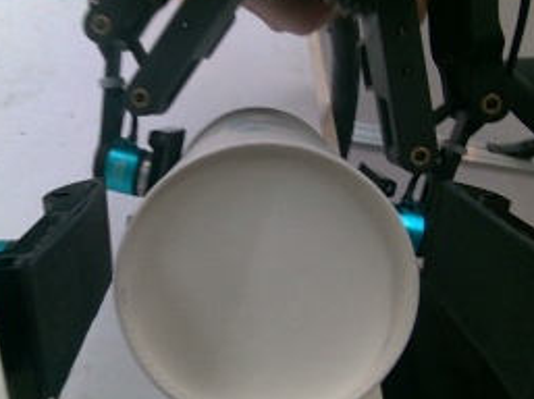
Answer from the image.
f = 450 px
how wide the matt white paper cup is?
=> About 2.1 inches, judging by the image.
I want to know how far the matt white paper cup is from the camera.
=> About 3.2 inches.
